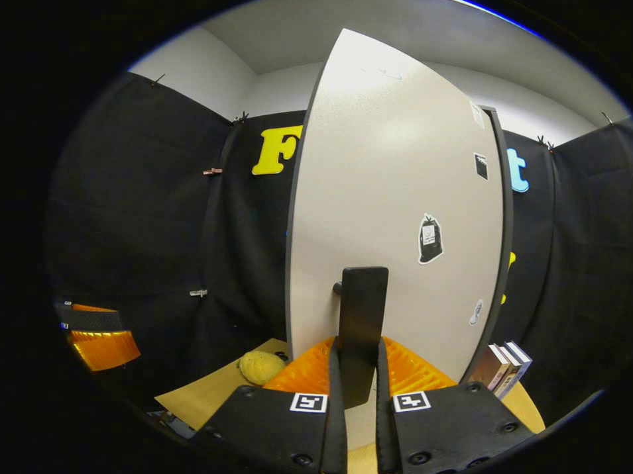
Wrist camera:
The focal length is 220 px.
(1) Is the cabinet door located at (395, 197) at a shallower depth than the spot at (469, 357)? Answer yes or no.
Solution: yes
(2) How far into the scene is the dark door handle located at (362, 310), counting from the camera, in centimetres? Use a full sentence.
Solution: From the lens, the dark door handle located at (362, 310) is about 12.0 cm away.
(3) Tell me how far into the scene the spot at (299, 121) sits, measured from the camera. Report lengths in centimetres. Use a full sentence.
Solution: Seen from the camera, the spot at (299, 121) lies at a depth of 98.8 cm.
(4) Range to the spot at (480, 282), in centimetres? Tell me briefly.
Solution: The spot at (480, 282) sits 24.3 cm from the camera.
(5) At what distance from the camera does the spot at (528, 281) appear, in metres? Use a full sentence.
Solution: The distance from the camera to the spot at (528, 281) is 0.644 m.
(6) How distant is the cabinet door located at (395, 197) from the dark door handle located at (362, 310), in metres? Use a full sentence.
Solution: The straight-line distance between the dark door handle located at (362, 310) and the cabinet door located at (395, 197) is 0.109 m.
